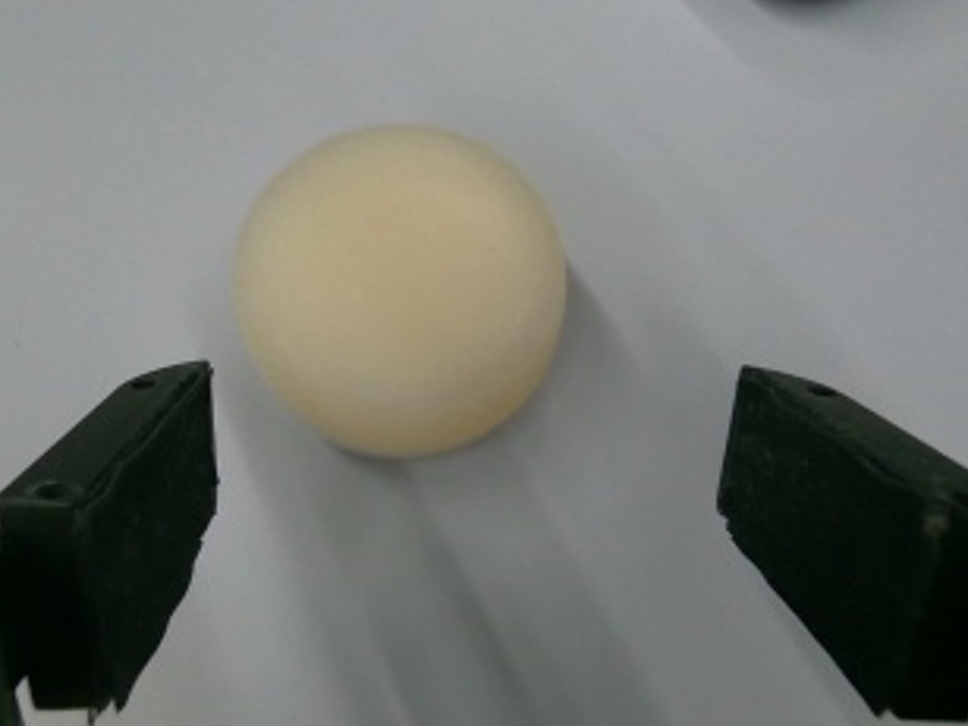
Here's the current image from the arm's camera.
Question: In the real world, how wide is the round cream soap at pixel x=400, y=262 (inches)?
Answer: Around 2.4 in

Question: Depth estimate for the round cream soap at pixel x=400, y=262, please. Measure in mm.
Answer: Around 123 mm

